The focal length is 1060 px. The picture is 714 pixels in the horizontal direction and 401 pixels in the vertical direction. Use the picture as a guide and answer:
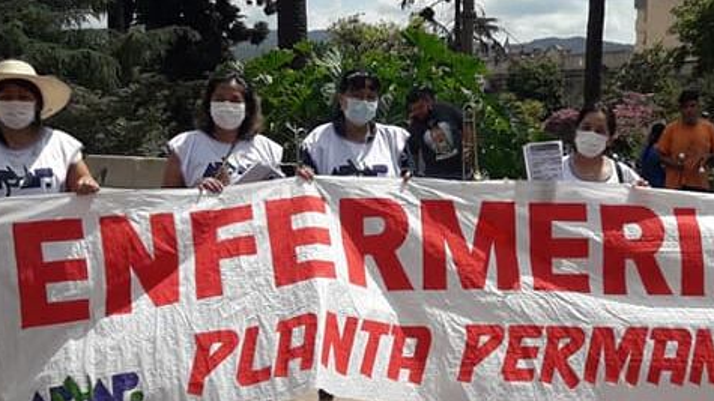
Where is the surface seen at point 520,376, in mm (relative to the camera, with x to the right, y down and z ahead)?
(751, 808, 4813)

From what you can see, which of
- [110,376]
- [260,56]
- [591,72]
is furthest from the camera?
[591,72]

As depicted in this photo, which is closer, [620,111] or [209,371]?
[209,371]

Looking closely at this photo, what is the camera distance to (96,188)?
4759 mm

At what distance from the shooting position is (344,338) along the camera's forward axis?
15.6 ft

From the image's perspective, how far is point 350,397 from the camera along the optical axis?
184 inches

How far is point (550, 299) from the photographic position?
4903mm

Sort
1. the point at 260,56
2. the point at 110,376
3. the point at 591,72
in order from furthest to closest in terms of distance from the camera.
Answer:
the point at 591,72, the point at 260,56, the point at 110,376

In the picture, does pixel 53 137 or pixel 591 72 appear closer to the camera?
pixel 53 137

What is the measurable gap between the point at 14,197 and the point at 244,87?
117 cm

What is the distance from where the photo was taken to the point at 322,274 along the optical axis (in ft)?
15.9

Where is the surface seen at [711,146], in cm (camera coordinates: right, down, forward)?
(319, -49, 927)

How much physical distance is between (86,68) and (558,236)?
59.3 ft

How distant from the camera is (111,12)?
85.3 ft

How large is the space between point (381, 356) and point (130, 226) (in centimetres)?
124

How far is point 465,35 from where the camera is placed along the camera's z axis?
92.7ft

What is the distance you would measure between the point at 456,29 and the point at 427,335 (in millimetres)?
25888

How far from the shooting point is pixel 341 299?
480 cm

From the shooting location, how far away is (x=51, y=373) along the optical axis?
4576 millimetres

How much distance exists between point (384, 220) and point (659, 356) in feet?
4.73

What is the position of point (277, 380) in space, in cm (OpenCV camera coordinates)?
(-34, 79, 471)

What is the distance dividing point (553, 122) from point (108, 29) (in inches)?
577

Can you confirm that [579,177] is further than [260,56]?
No
